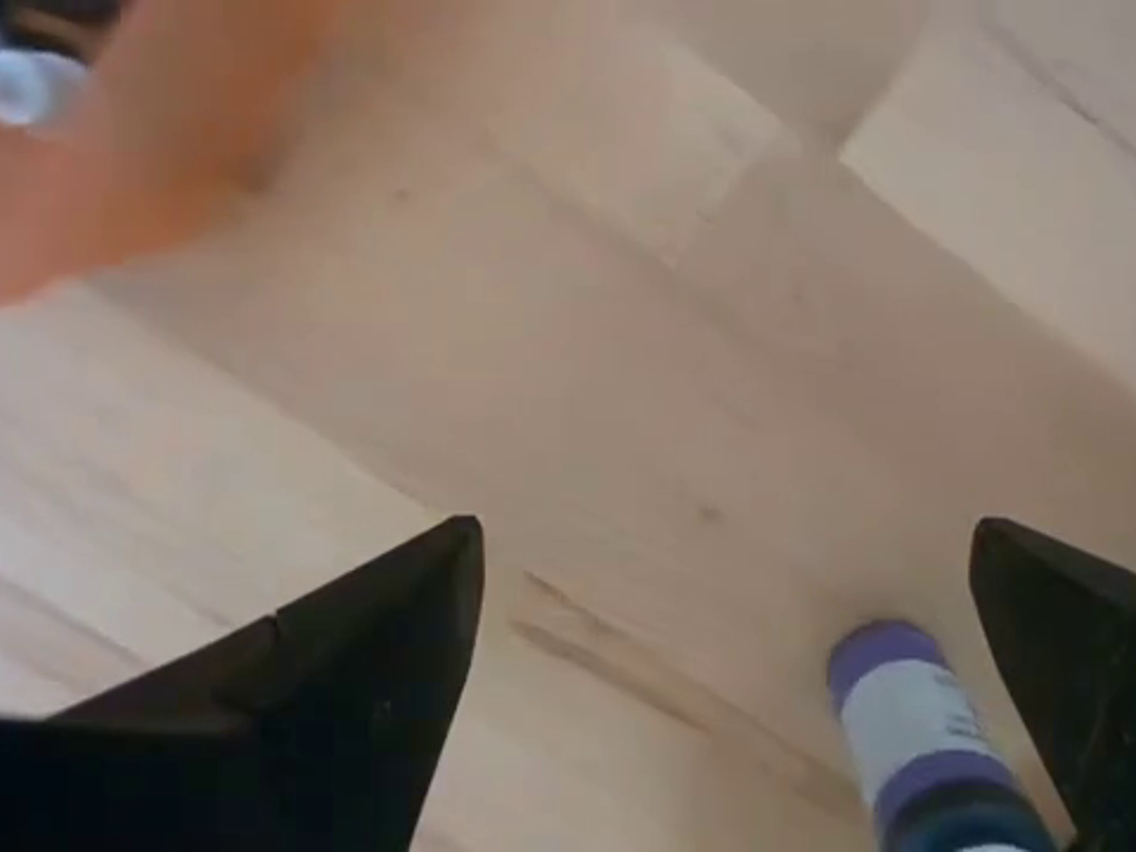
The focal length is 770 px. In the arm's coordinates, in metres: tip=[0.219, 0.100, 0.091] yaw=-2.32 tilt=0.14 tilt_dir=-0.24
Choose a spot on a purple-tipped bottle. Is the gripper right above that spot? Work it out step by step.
Purple-tipped bottle: pixel (945, 801)
Going straight down, the gripper lands at: (738, 405)
Gap right in the image ≈ 0.044 m
Gap up in the image ≈ -0.069 m
Image right, in the arm's axes = (cos(yaw), sin(yaw)) = (cos(-2.32), sin(-2.32)) = (-0.681, -0.732)
Image up, in the arm's axes = (-sin(yaw), cos(yaw)) = (0.732, -0.681)
Move = gap right × image right + gap up × image up = 0.044 × (-0.681, -0.732) + (-0.069) × (0.732, -0.681) = (-0.080, 0.015) m
Target = tip + move = (0.219, 0.100) + (-0.080, 0.015) = (0.139, 0.115) m
Length of the move = √((-0.080)² + 0.015²) = 0.081 m
Lined up (within 0.02 m)? 0.081 ≥ 0.02, so no
